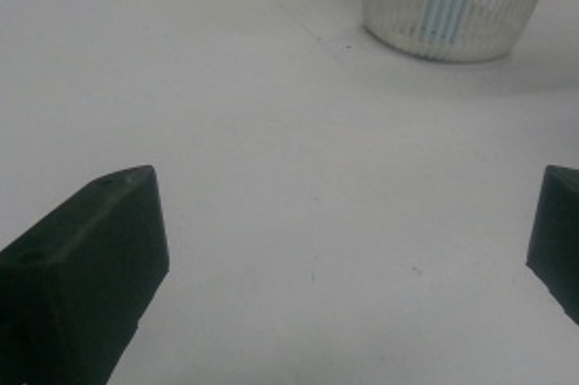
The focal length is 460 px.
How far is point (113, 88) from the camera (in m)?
0.246
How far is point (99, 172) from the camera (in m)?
0.200
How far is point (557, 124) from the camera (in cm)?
29.0
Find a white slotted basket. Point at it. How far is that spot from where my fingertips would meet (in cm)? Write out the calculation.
Where the fingertips would meet: pixel (346, 200), depth ≈ 10.8 cm
White slotted basket: pixel (450, 15), depth ≈ 30.0 cm
Ahead = object depth − fingertip depth = 30.0 − 10.8 = 19.2 cm
Right of the fingertips ≈ 7.8 cm
Down from the fingertips ≈ -13.1 cm
Total distance = √(ahead² + right² + down²) = √(19.2² + 7.8² + (-13.1)²) = 24.5 cm
